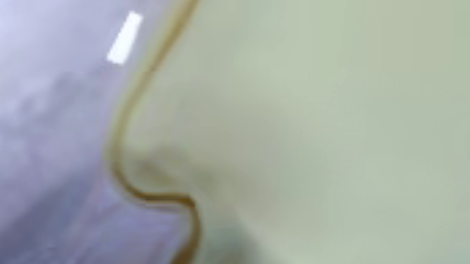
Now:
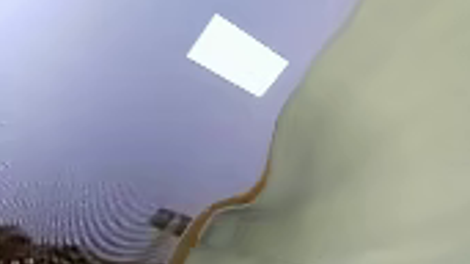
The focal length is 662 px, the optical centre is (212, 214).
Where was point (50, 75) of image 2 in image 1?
out of view
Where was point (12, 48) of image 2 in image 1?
out of view
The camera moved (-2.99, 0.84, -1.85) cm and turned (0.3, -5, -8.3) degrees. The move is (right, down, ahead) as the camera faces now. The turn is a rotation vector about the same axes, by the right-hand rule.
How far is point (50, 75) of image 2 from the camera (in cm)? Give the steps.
Same point in image 1: out of view, so can't triangulate
Estimated depth ≈ 13.6 cm
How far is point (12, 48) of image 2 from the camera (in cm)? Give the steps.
Same point in image 1: out of view, so can't triangulate
Estimated depth ≈ 12.8 cm
